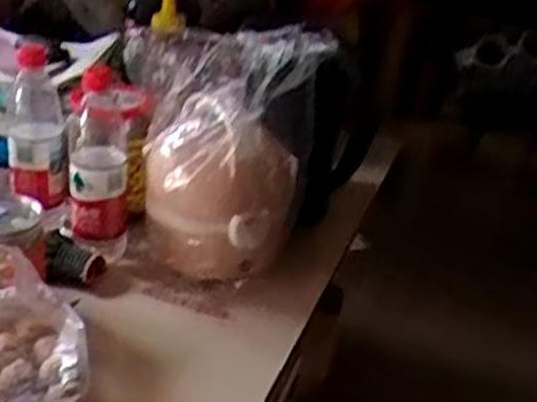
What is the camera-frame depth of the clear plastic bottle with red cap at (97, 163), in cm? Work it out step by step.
Opposite edges: (100, 62), (100, 254)
True size parallel to the image plane: about 21.3 cm
Size in the image = 254 - 62 = 192 px
Focal length: about 810 px
Distance from the camera = focal length * true size / size in the image = 810 * 21.3 / 192 = 89.9 cm
